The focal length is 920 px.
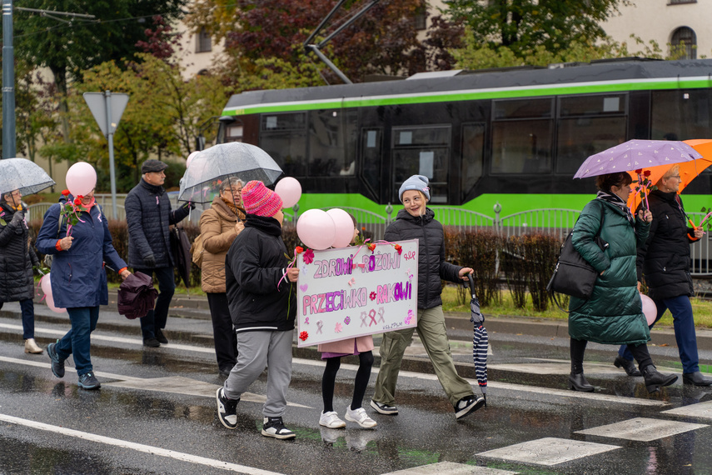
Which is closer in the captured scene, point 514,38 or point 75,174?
point 75,174

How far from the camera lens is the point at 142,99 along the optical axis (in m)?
30.2

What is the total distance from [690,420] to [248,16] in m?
25.9

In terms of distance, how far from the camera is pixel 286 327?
6.00 meters

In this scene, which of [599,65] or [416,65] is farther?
[416,65]

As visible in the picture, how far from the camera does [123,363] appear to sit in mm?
8820

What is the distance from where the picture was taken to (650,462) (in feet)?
17.3

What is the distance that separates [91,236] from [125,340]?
112 inches

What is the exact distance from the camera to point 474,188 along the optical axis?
1772 cm

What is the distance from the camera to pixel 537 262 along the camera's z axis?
38.5 feet

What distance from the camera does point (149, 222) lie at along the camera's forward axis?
9641 millimetres

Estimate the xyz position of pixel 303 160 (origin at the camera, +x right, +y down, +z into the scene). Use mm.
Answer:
(-1147, -1684, 20078)

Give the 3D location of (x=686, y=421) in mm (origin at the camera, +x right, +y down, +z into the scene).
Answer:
(2271, 1261, 6309)

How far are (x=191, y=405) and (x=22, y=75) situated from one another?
41087 millimetres

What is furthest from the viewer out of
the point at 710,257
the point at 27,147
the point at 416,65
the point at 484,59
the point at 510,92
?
the point at 27,147

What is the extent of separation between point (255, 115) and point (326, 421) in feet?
50.1

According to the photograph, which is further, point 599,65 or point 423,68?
point 423,68

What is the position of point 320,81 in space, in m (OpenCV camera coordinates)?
(-1.10, -4.81, 28.31)

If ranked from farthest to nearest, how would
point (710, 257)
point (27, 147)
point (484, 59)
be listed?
point (27, 147) > point (484, 59) > point (710, 257)

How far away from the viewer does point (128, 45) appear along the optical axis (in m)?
42.0

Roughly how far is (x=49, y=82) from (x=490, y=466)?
148ft

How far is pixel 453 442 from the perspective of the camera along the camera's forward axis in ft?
19.2

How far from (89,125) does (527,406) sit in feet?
86.9
